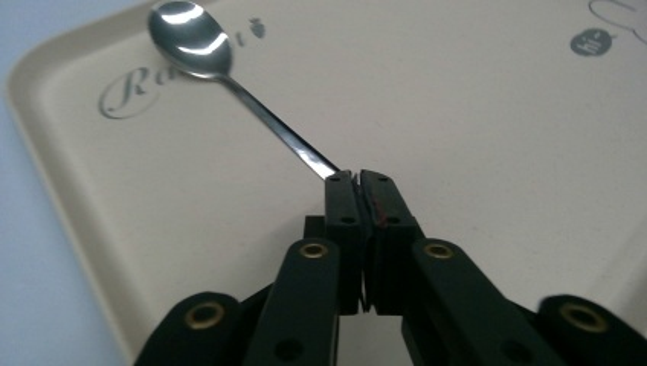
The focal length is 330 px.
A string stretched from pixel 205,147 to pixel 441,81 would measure 12.3 cm.
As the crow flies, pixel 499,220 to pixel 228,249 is 10.8 cm.
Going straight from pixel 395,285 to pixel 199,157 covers 10.6 cm.
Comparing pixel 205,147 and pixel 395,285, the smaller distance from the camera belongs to pixel 395,285.
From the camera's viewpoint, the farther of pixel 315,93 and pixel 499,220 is pixel 315,93.
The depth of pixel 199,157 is 14.7 cm.
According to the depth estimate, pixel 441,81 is 17.3 cm from the camera.
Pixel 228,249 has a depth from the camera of 12.6 cm.
